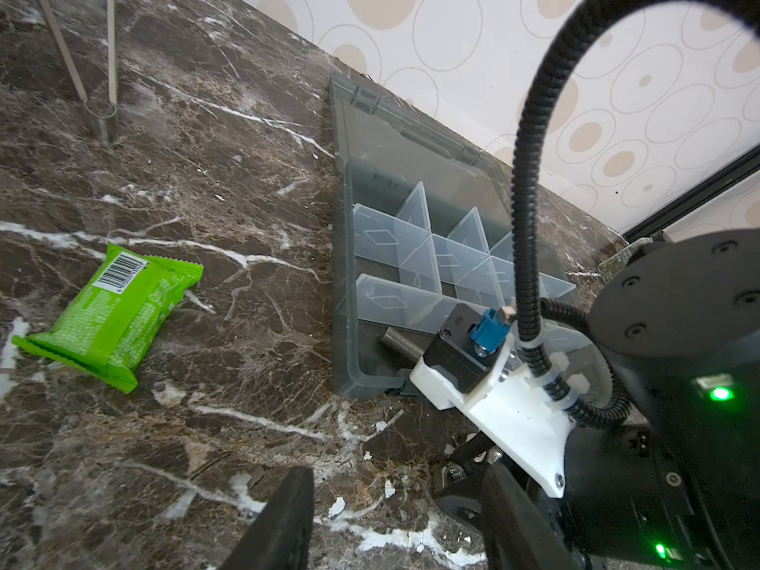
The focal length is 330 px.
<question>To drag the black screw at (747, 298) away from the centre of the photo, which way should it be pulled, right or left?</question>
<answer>right</answer>
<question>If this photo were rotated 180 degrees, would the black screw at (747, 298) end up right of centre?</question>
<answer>no</answer>
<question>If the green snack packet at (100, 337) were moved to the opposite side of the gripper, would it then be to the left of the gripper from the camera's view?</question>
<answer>no</answer>
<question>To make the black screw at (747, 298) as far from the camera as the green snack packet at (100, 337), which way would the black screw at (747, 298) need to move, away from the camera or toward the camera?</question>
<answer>away from the camera</answer>
